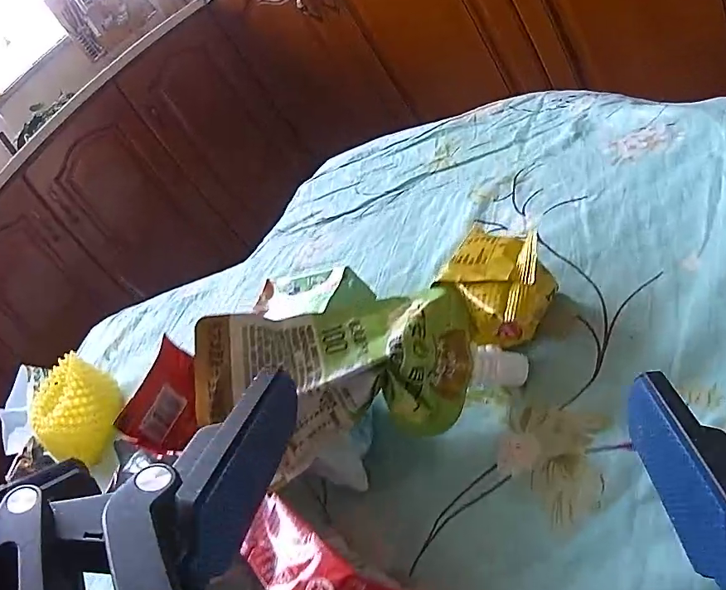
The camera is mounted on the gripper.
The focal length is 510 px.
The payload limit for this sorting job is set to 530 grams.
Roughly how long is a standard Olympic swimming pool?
50 metres
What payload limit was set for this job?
The payload limit is 530 grams.
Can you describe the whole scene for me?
A green pouch with a white cap lies among other packages, including a shiny yellow one and some red ones, on a light blue floral cloth. A bumpy yellow object sits at the left, and gripper fingers with blue pads reach in from the sides. Brown wooden cabinets stand in the background.
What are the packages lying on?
They are lying on a light blue cloth with a floral pattern.
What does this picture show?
It shows the two blue-padded fingers of a gripper over a pile of colourful packages and wrappers on a light blue floral cloth.
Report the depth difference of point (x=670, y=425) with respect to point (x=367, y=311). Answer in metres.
-0.143 m.
